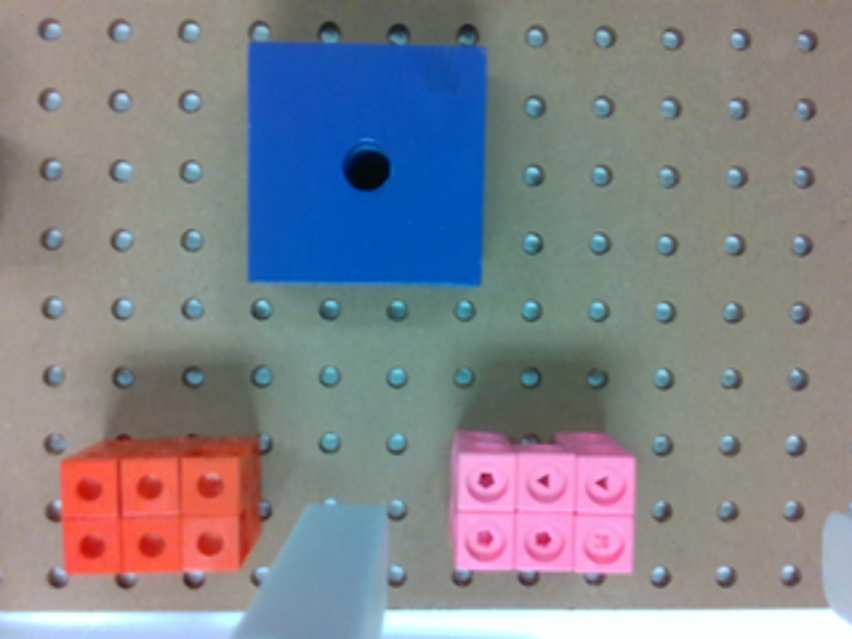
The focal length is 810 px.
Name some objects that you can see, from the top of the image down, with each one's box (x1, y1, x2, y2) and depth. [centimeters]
1. blue block: [248, 43, 487, 288], 29.1 cm
2. pink cube block: [450, 434, 517, 511], 27.9 cm
3. pink cube block: [556, 434, 636, 514], 27.3 cm
4. orange cube block: [181, 437, 261, 517], 27.4 cm
5. orange cube block: [120, 439, 184, 517], 27.3 cm
6. orange cube block: [61, 442, 128, 517], 27.0 cm
7. pink cube block: [517, 445, 578, 514], 27.4 cm
8. orange cube block: [181, 509, 261, 572], 27.4 cm
9. pink cube block: [453, 511, 517, 572], 27.8 cm
10. pink cube block: [517, 514, 575, 572], 28.0 cm
11. pink cube block: [575, 514, 634, 575], 27.8 cm
12. orange cube block: [64, 517, 122, 575], 27.4 cm
13. orange cube block: [122, 517, 184, 572], 27.4 cm

